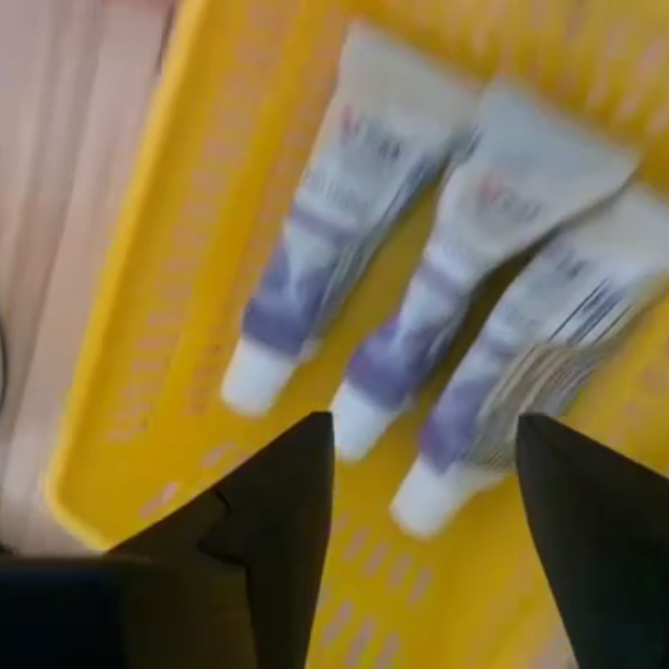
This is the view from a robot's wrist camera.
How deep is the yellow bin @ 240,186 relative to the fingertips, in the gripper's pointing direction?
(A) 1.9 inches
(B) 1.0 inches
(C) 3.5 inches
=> (A) 1.9 inches
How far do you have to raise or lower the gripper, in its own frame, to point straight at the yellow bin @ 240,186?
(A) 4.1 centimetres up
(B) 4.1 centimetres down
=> (A) 4.1 centimetres up
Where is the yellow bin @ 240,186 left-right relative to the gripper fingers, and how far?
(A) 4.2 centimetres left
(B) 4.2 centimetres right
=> (A) 4.2 centimetres left
